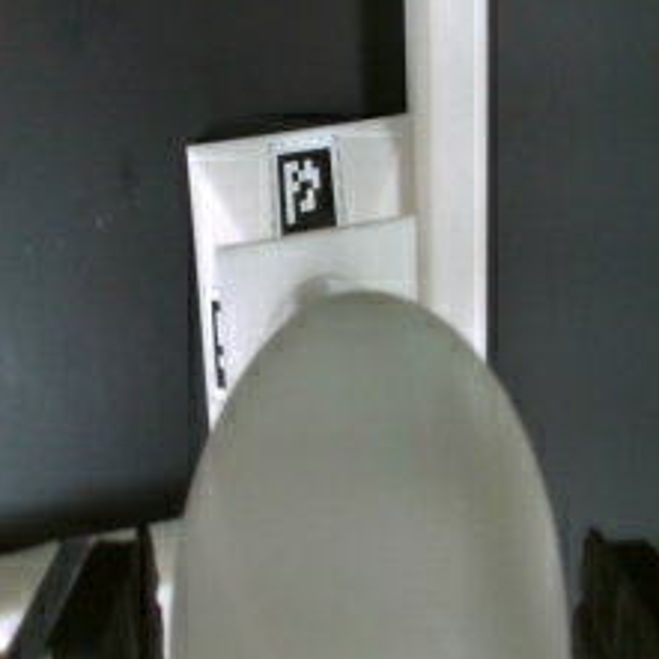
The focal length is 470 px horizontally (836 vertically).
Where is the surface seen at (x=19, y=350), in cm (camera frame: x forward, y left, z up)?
(18.5, 12.0, -0.5)

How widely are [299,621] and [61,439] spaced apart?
0.162 meters

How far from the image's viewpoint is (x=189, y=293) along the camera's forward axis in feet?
0.619

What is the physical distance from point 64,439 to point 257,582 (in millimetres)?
158

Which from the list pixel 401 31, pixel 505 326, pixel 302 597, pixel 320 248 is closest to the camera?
pixel 302 597

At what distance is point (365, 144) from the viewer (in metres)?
0.177

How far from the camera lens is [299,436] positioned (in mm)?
69

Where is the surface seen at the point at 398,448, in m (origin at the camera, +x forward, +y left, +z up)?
(0.068, -0.010, -0.010)

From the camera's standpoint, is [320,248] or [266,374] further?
[320,248]

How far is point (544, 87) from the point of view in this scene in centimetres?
19.4

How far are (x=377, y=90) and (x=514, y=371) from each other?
93 mm

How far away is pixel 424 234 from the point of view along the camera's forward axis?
6.84 inches

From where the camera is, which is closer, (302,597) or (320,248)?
(302,597)

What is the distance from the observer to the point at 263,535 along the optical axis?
2.65 inches

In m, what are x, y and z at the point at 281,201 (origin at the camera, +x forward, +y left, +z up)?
(0.172, 0.017, 0.026)

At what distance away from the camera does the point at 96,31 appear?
0.566ft

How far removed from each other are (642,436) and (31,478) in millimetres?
269

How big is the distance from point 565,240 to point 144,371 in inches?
7.07

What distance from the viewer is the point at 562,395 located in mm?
213

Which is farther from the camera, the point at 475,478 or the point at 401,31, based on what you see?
the point at 401,31

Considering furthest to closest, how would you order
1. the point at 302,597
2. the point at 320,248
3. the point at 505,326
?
the point at 505,326, the point at 320,248, the point at 302,597

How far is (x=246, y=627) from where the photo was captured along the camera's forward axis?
0.066 meters

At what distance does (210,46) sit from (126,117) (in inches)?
1.36
